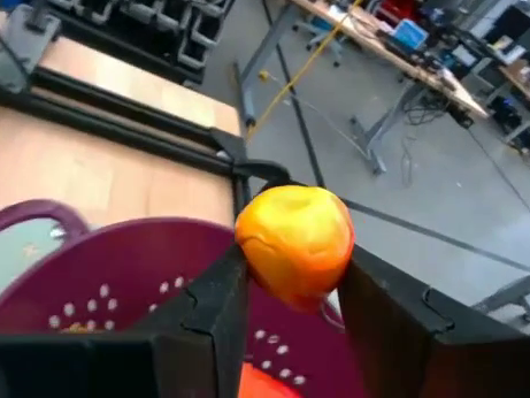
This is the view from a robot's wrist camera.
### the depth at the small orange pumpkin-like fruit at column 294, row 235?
~86 mm

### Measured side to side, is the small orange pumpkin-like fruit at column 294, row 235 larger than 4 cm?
No

